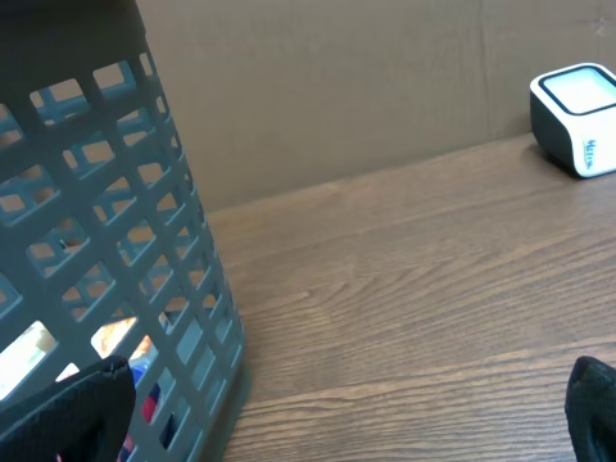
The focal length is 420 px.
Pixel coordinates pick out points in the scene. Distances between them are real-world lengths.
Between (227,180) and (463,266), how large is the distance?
0.421 metres

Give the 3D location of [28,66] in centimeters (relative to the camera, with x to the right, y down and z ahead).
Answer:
(-9.2, -5.4, 14.5)

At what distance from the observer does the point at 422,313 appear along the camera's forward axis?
34.2 centimetres

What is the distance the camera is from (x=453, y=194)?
49.0cm

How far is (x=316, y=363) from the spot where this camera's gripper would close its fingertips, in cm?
24.9

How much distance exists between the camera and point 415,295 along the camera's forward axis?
0.363 metres

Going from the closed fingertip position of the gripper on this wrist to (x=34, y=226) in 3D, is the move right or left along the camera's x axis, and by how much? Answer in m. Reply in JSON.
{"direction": "left", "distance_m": 0.097}

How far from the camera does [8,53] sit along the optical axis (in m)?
0.138

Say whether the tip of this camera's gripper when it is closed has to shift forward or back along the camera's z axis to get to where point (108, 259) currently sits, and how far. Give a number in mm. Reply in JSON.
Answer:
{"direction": "forward", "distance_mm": 79}

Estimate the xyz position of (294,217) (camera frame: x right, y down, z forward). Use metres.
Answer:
(-0.017, -0.018, 0.568)

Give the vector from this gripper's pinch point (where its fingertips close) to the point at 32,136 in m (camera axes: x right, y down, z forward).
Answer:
(-0.098, -0.065, 0.051)

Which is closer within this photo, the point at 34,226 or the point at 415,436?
the point at 34,226

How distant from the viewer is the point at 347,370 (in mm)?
318

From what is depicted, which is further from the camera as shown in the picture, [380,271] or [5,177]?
[380,271]

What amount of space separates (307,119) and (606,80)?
37.7cm

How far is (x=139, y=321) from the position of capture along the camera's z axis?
190 millimetres

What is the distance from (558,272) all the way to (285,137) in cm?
42.2

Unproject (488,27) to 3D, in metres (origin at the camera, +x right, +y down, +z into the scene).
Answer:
(0.232, -0.262, 0.517)

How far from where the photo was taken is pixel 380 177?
59.4cm

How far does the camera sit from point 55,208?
0.152 m

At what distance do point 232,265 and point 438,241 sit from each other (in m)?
0.242

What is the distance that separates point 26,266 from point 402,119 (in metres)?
0.533

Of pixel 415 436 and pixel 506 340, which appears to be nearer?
pixel 415 436

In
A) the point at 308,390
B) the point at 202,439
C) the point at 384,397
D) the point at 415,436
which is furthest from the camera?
the point at 308,390

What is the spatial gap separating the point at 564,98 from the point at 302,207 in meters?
0.347

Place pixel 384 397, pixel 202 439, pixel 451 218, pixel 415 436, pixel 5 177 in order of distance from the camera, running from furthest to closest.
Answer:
pixel 451 218 > pixel 384 397 > pixel 415 436 > pixel 202 439 > pixel 5 177

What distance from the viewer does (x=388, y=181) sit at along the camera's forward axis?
1.883ft
